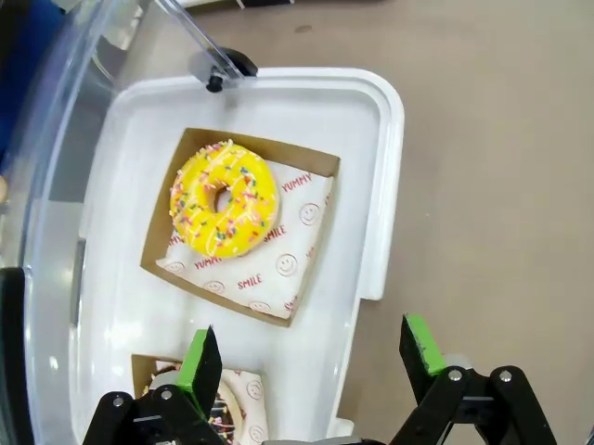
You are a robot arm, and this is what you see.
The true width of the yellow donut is 8.9cm.
